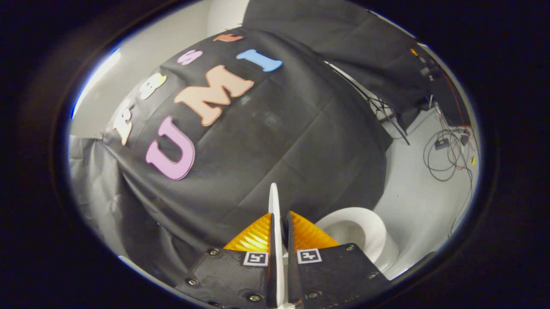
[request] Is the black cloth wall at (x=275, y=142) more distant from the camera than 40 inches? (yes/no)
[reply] No
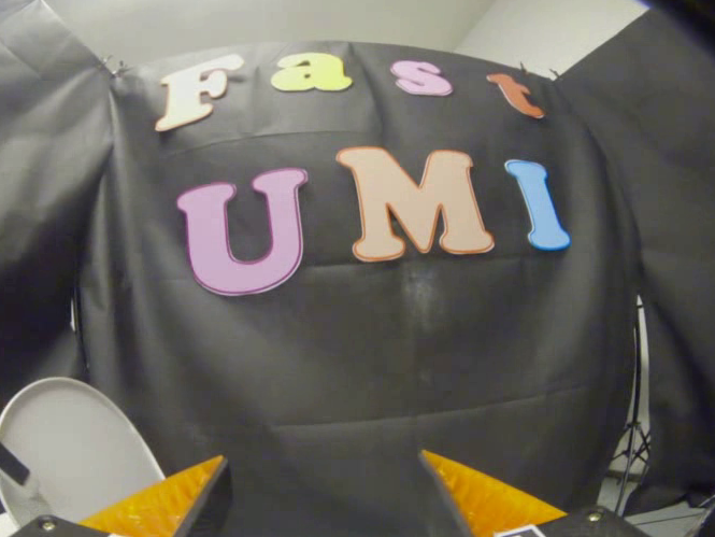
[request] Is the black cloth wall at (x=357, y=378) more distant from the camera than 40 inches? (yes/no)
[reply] No
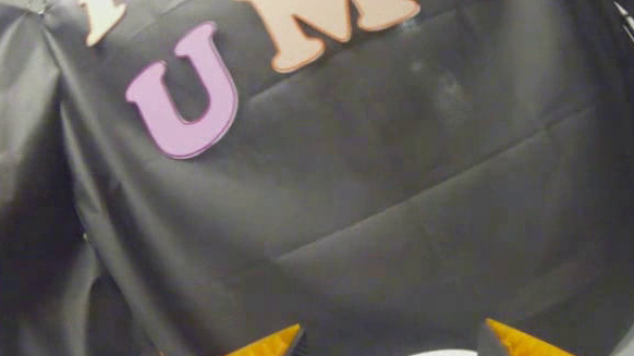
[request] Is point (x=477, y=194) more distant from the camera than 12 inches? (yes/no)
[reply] Yes
